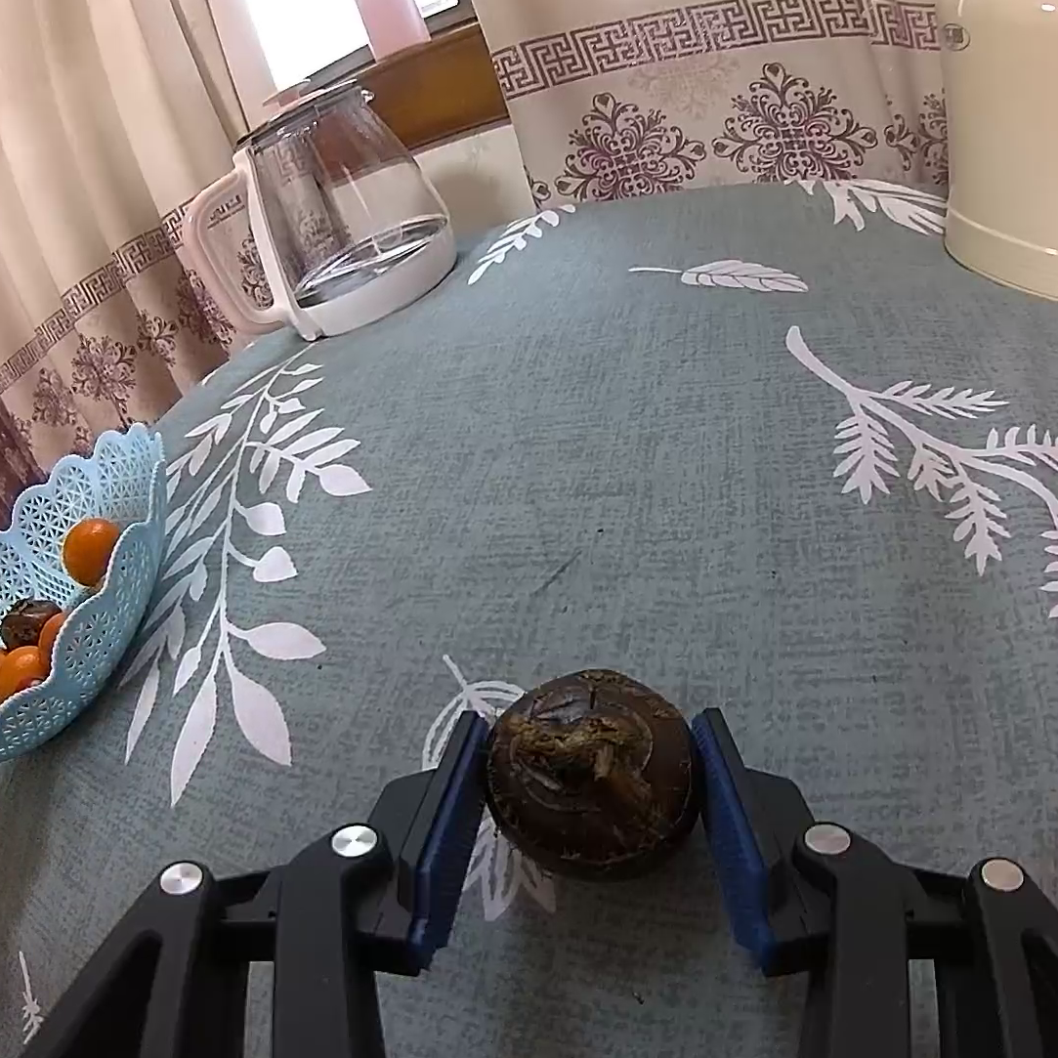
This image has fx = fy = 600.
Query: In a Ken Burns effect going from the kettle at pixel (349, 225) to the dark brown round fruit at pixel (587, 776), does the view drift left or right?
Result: right
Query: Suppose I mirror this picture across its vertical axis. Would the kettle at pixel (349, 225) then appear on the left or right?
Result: right
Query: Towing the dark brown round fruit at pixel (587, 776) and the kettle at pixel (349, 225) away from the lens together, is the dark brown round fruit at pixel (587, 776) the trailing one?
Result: yes
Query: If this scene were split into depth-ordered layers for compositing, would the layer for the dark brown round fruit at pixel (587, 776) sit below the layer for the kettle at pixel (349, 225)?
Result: no
